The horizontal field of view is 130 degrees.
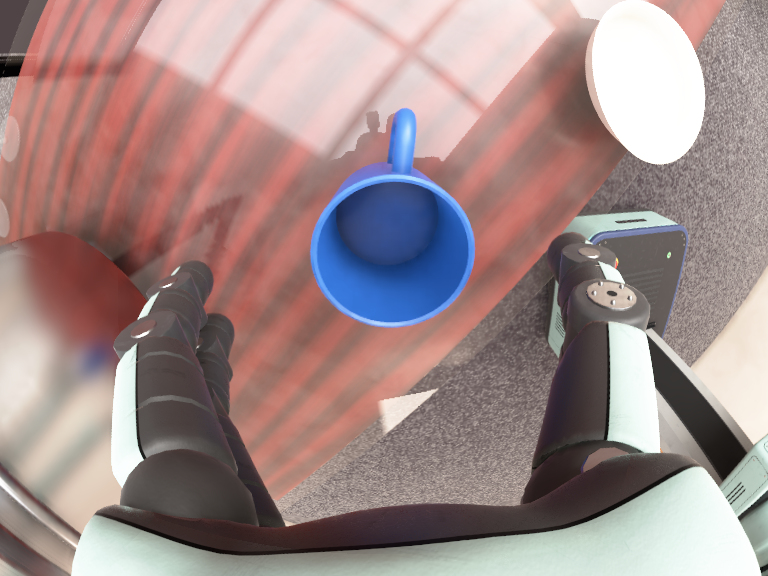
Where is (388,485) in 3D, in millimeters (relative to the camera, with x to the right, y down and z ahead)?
(27, 1174, 1783)

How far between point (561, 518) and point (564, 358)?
56mm

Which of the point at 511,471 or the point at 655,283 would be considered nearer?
the point at 655,283

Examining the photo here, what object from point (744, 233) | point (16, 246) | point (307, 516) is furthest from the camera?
point (307, 516)

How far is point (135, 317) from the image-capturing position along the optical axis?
0.804 ft

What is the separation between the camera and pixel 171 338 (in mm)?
81

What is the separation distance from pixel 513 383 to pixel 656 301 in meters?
0.725

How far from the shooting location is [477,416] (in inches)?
59.32

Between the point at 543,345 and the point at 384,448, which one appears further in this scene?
the point at 384,448

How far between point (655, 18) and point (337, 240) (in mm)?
328

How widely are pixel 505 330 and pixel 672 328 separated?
1.055 meters

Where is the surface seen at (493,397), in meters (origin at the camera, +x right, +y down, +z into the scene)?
(0.503, 0.503, 1.450)

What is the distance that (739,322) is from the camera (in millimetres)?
1281

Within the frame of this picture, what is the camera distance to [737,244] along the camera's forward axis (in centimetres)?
111.3

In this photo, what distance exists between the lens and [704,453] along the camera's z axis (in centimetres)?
50.5

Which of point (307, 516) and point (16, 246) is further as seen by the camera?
point (307, 516)

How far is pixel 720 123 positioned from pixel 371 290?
1.782 meters

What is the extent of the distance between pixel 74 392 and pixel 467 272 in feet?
0.926

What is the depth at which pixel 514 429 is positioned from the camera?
5.181 ft

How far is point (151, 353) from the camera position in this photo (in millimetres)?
70

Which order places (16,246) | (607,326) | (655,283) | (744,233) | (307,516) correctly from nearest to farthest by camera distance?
(607,326) < (16,246) < (655,283) < (744,233) < (307,516)

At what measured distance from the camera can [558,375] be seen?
0.248ft

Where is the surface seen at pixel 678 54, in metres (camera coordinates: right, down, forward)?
(0.255, -0.202, 0.162)
